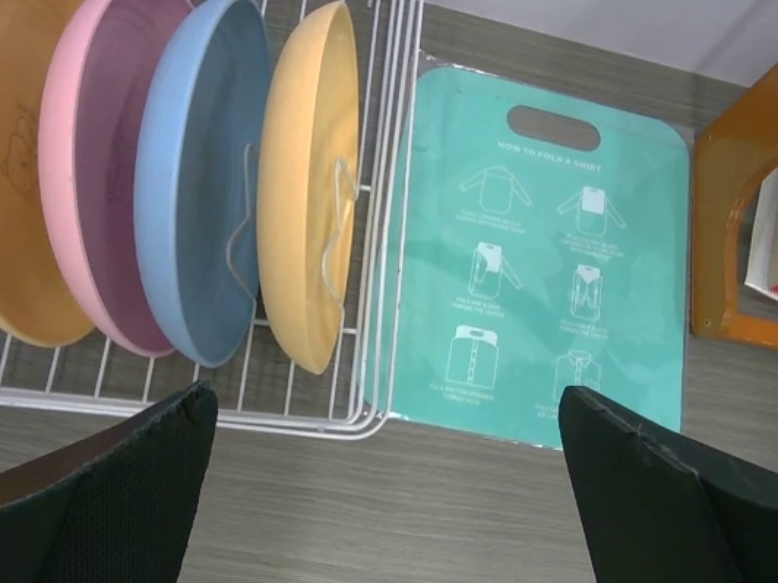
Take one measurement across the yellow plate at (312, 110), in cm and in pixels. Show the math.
True size ≈ 16.3 cm
Edges: (299, 363), (315, 12)
Size in the image = √((315 − 299)² + (363 − 12)²) = 351 px
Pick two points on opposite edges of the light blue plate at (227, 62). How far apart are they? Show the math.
True size ≈ 16.2 cm
Edges: (189, 357), (209, 0)
Size in the image = √((209 − 189)² + (357 − 0)²) = 358 px
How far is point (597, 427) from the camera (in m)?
0.12
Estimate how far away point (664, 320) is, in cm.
45.5
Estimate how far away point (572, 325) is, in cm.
44.2
